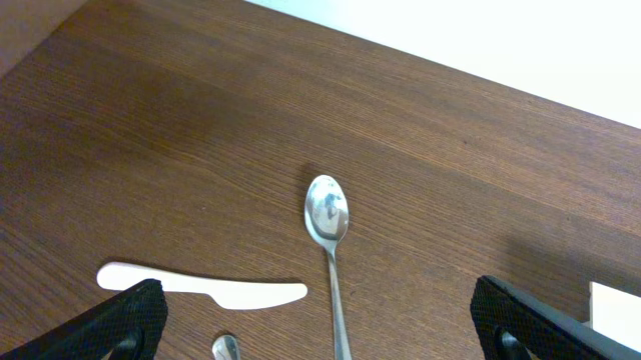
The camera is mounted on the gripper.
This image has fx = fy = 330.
(1) Looking at the wrist camera feed, what's the up/down separation between the container at <612, 306> and the gripper's pointing line?
Solution: down: 4.5 inches
(2) Say the depth of the large spoon at <328, 216>.
Solution: approximately 11.7 inches
(3) Left or right: which way must the jaws travel to line up with the container at <612, 306>?
Solution: right
(4) Left or right of the claw is the white plastic knife at <200, 285>?
Solution: left
